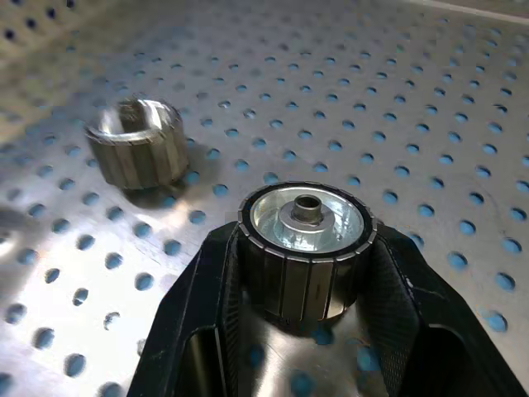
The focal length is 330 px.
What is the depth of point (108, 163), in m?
0.117
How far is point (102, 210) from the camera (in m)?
0.128
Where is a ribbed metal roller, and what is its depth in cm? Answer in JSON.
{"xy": [307, 233], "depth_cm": 8.3}
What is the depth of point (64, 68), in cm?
18.9
